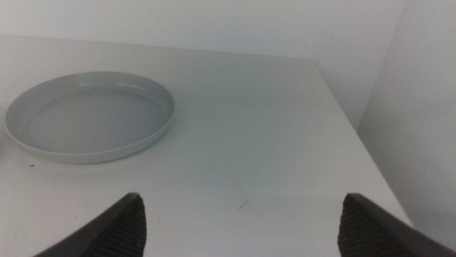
Sideways adjustment for the grey bowl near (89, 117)?
A: 7.1 inches right
B: 7.1 inches left
=> B
How far ahead of your fingertips is the grey bowl, counting only the way the gripper faces?
A: 20.6 inches
B: 11.0 inches
=> B
